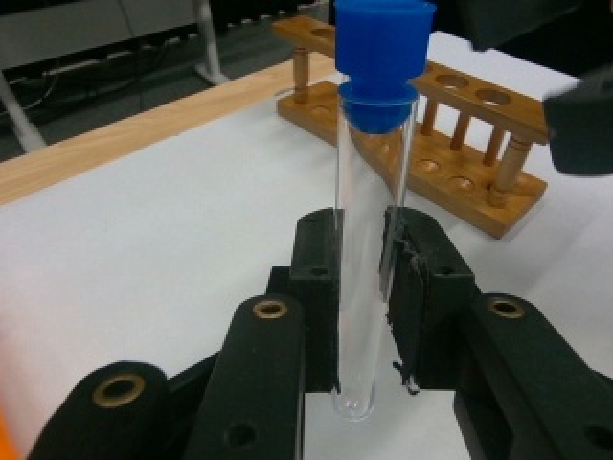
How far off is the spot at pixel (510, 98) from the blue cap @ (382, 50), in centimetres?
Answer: ~24.0 cm
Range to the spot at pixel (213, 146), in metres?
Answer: Maybe 0.372 m.
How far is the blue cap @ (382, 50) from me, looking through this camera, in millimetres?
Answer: Estimated at 56 mm.
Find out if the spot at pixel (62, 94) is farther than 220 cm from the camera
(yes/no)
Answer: No.
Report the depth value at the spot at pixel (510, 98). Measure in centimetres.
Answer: I'd say 25.7 cm.
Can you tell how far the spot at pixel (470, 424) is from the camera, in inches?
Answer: That's 2.8 in.
